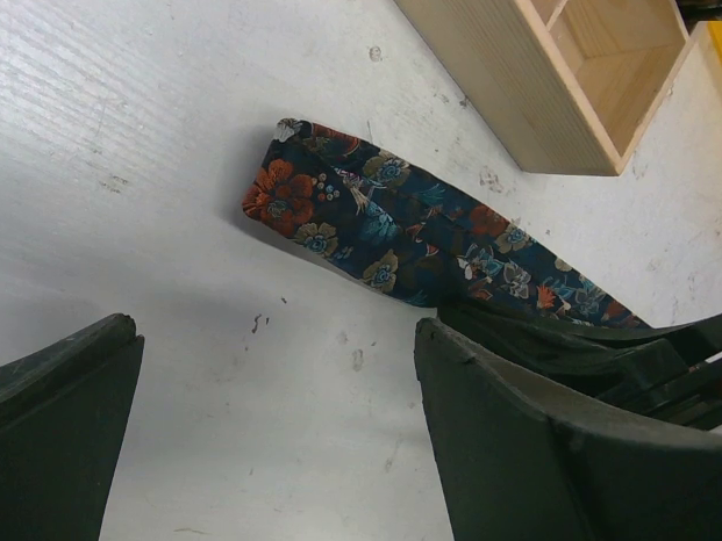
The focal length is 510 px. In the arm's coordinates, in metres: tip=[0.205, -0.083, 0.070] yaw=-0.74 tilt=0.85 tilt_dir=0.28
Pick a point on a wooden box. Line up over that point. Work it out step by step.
Wooden box: pixel (508, 52)
Spot straight below the gripper: (199, 283)
Gap right in the image ≈ 0.125 m
Gap up in the image ≈ 0.094 m
Image right, in the arm's axes = (cos(yaw), sin(yaw)) = (cos(-0.74), sin(-0.74)) = (0.738, -0.674)
Image up, in the arm's axes = (-sin(yaw), cos(yaw)) = (0.674, 0.738)
Move = gap right × image right + gap up × image up = 0.125 × (0.738, -0.674) + 0.094 × (0.674, 0.738) = (0.156, -0.015) m
Target = tip + move = (0.205, -0.083) + (0.156, -0.015) = (0.361, -0.098) m
Distance to move = √(0.156² + (-0.015)²) = 0.157 m
Lined up already (within 0.02 m)? 0.157 ≥ 0.02, so no
